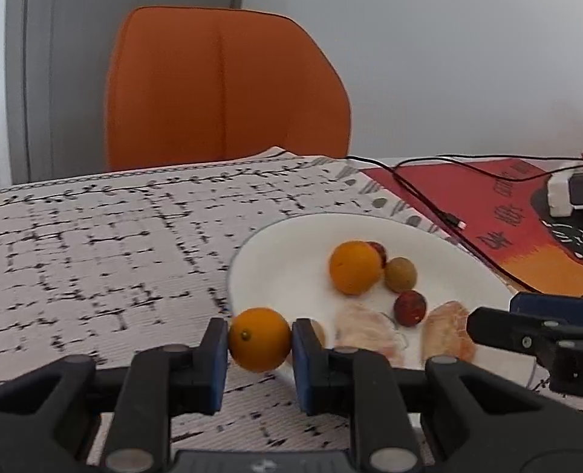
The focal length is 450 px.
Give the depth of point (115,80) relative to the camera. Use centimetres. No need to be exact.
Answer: 57 centimetres.
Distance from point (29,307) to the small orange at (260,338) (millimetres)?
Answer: 193 millimetres.
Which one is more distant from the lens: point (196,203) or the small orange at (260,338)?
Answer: Point (196,203).
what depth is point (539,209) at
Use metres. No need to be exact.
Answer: 0.60 metres.
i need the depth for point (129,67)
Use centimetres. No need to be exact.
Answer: 59 centimetres.
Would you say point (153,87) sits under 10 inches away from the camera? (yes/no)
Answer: No.
